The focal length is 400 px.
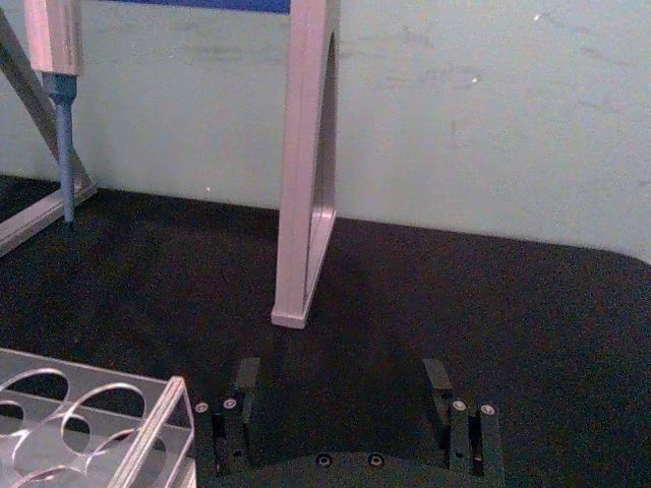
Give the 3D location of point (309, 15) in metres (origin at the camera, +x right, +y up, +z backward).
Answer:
(-0.008, 0.133, -0.232)

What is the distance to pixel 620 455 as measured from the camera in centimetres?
23.6

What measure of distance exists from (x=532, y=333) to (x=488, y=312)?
0.036 metres

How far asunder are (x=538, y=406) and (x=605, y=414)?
4.3 cm

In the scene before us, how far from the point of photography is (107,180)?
1.566 ft

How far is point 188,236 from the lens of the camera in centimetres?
40.2

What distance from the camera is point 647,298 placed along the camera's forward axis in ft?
1.186

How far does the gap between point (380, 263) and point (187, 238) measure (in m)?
0.192

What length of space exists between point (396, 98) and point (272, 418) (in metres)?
0.296

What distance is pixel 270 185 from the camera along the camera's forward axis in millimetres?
452

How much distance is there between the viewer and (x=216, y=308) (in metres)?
0.319

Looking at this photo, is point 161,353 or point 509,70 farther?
point 509,70

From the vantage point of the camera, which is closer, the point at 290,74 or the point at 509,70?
the point at 290,74

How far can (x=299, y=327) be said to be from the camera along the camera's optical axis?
12.02 inches

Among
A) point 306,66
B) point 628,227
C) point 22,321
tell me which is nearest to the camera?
point 306,66

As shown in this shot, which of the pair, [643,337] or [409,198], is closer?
[643,337]

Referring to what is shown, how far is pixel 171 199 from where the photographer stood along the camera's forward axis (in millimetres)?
463

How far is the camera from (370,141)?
15.85 inches

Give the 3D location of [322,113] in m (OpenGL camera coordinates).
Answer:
(0.000, 0.110, -0.337)

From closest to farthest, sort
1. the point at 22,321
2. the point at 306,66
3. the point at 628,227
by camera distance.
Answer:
the point at 306,66
the point at 22,321
the point at 628,227

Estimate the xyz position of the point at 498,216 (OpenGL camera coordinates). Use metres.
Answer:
(0.188, 0.030, -0.426)

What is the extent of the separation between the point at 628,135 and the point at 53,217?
56.3 centimetres

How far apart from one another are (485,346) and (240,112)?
31.6cm
